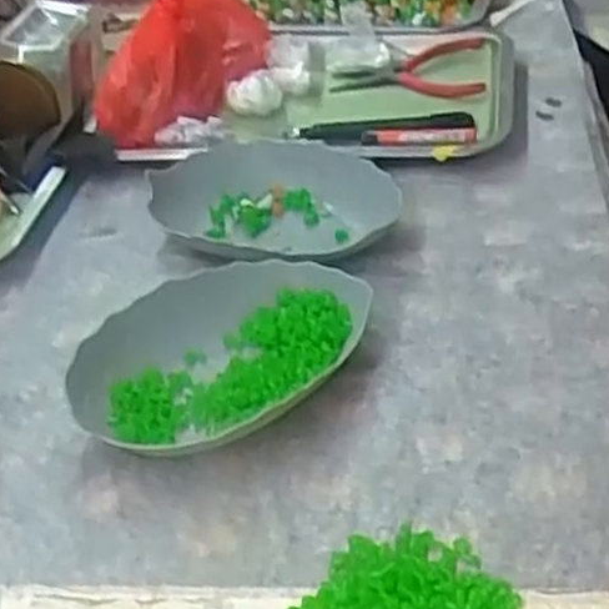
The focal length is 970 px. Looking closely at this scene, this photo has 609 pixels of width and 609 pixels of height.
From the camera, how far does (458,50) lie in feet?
2.576

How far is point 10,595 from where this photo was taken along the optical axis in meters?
0.417

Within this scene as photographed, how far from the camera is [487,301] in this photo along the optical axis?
54.7cm

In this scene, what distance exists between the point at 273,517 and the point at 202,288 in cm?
15.4

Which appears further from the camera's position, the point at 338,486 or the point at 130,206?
the point at 130,206

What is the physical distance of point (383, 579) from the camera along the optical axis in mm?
394

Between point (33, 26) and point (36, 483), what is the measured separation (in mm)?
416

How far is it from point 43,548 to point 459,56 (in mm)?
522

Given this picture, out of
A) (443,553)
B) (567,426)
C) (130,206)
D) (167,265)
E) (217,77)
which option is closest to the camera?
(443,553)

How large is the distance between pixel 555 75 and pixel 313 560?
19.07 inches

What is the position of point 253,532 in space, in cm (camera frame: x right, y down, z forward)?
(-2.3, 10.3, 43.4)

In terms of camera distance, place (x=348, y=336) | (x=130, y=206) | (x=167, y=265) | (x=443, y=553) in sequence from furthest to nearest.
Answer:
(x=130, y=206)
(x=167, y=265)
(x=348, y=336)
(x=443, y=553)

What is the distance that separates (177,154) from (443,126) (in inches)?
7.49

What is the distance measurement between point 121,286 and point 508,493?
278mm

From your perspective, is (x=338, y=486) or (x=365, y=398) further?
(x=365, y=398)

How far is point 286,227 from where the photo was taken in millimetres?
629

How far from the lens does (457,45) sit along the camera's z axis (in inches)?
31.05

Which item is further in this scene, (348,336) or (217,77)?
(217,77)

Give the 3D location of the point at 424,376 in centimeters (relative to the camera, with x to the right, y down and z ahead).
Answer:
(6.3, 3.7, 50.3)

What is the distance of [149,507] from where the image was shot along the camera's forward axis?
17.80 inches

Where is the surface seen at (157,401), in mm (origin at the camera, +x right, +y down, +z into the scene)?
(-76, 50, 497)

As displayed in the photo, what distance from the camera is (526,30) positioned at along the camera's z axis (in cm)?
79.4

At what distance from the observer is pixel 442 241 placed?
597 mm
